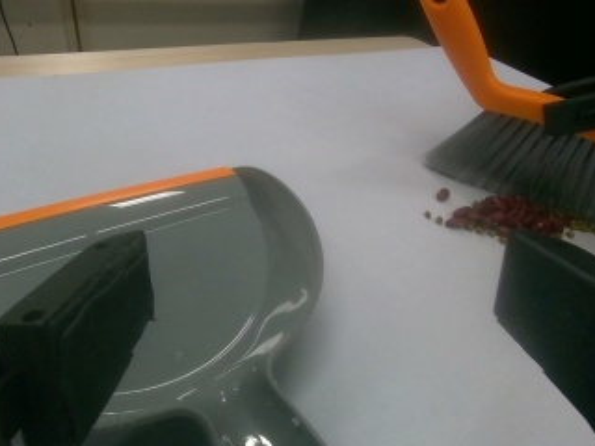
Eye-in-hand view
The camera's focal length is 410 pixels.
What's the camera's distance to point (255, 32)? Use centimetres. About 163.1 centimetres.
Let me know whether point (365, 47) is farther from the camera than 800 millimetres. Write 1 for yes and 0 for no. 0
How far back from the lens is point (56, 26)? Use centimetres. It's roughly 120.6 centimetres from the lens.
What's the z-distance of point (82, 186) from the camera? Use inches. Roughly 9.3 inches from the viewpoint.
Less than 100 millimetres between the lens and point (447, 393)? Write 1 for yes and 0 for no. 0
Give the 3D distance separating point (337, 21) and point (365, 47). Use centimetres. The distance is about 98.1 centimetres.
